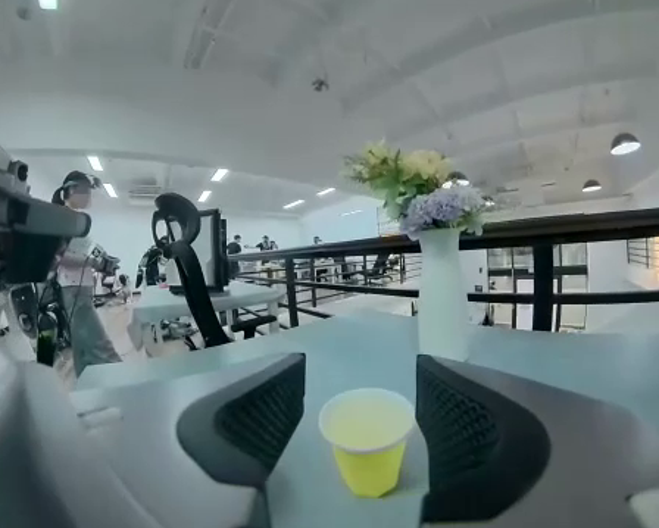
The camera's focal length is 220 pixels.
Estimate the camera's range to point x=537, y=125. 2.72 m.
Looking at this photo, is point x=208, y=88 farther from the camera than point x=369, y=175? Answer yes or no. Yes.
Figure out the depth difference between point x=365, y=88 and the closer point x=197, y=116 0.72 m.
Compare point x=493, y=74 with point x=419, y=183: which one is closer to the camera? Point x=419, y=183.
